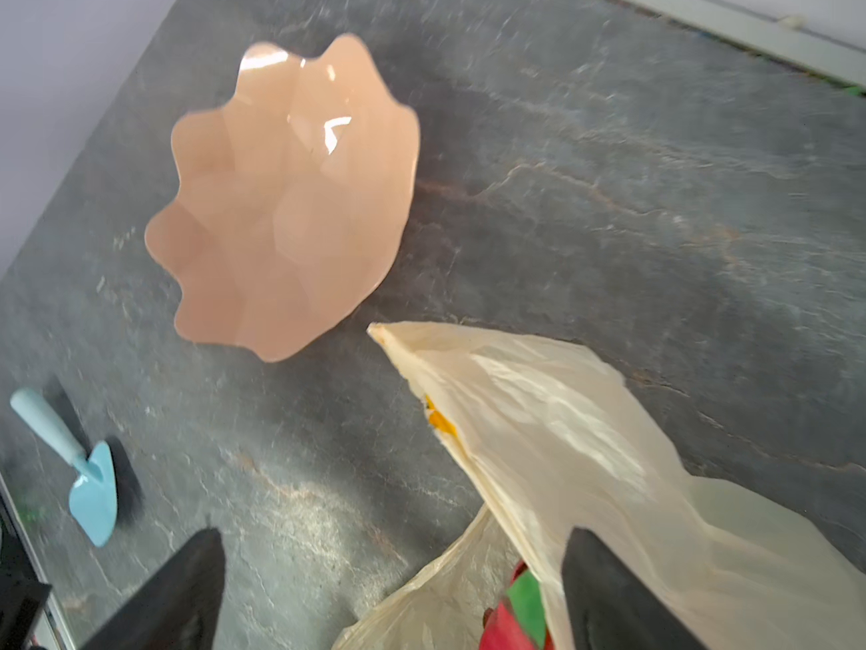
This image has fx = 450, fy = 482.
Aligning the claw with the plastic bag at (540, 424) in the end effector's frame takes 66mm to the right and 41mm down.
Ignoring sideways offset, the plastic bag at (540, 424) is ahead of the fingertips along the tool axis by 85mm.
